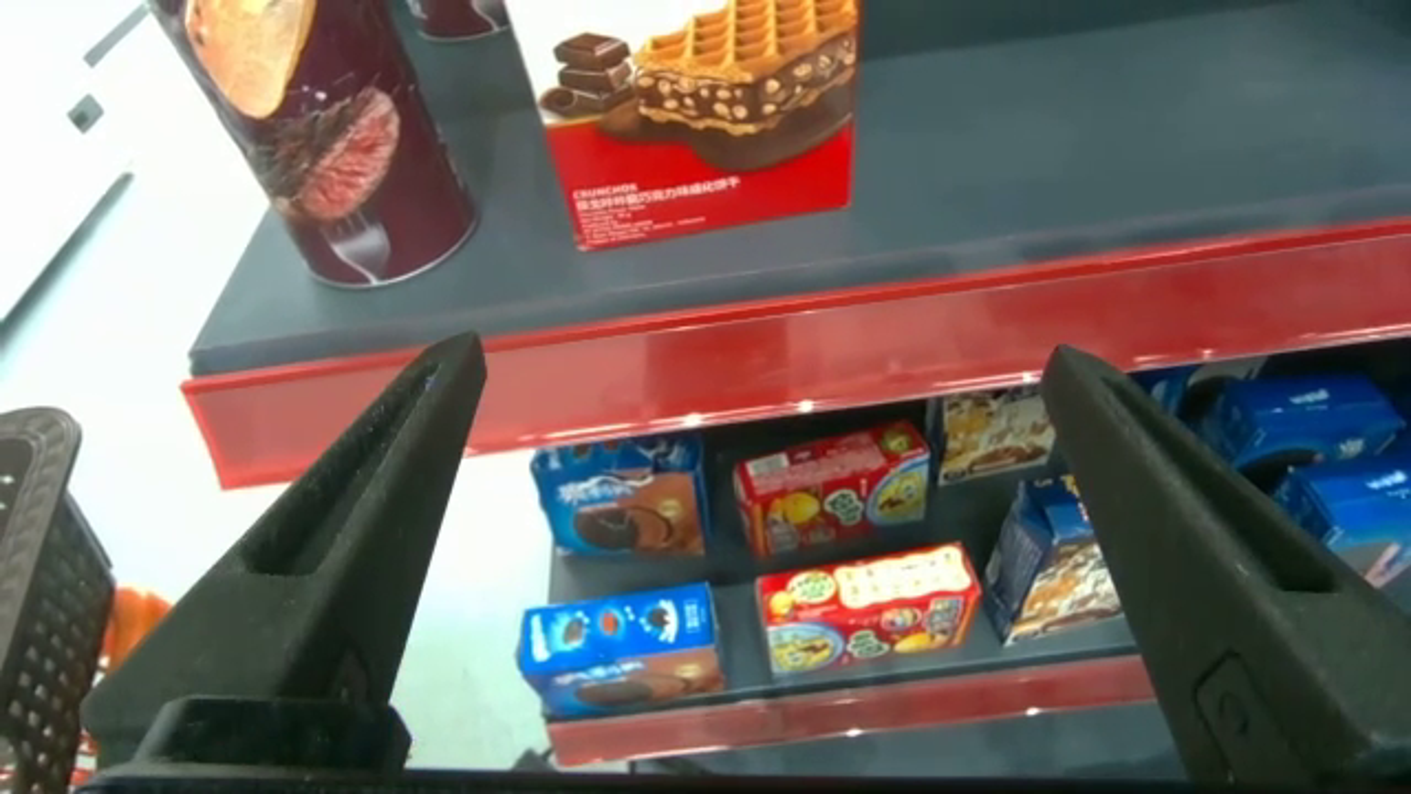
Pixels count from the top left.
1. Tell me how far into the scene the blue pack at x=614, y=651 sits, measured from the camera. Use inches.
I'd say 19.3 inches.
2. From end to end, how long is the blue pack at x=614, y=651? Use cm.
I'd put the blue pack at x=614, y=651 at 13.4 centimeters.
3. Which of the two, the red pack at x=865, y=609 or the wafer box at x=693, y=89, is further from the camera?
Looks like the red pack.
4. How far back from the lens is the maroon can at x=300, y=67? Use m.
The maroon can at x=300, y=67 sits about 0.201 meters away.
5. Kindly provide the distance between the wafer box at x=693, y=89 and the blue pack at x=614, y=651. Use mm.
385 millimeters or so.
